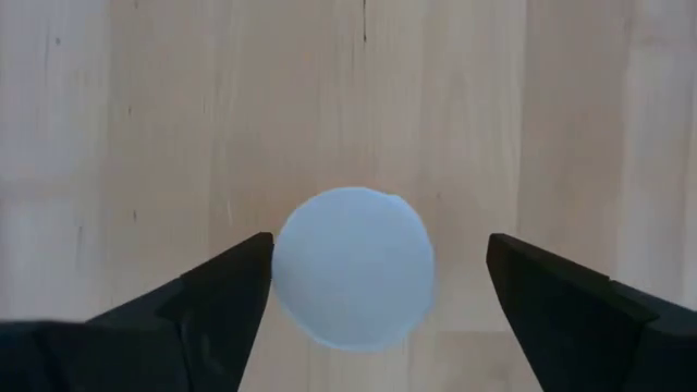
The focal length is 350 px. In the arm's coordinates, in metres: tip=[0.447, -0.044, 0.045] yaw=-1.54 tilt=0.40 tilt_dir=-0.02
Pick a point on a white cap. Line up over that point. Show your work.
White cap: at (354, 280)
Where the gripper would land: (382, 255)
Offset right in the image: about -0.009 m
Offset up in the image: about -0.006 m
Image right, in the arm's axes = (cos(yaw), sin(yaw)) = (cos(-1.54), sin(-1.54)) = (0.031, -1.000)
Image up, in the arm's axes = (-sin(yaw), cos(yaw)) = (1.000, 0.031)
Move = offset right * image right + offset up * image up = -0.009 * (0.031, -1.000) + (-0.006) * (1.000, 0.031) = (-0.006, 0.009) m
Target = tip + move = (0.447, -0.044) + (-0.006, 0.009) = (0.441, -0.035) m
Length of the move = sqrt((-0.006)^2 + 0.009^2) = 0.011 m
Lined up already (within 0.02 m)? 0.011 < 0.02, so yes
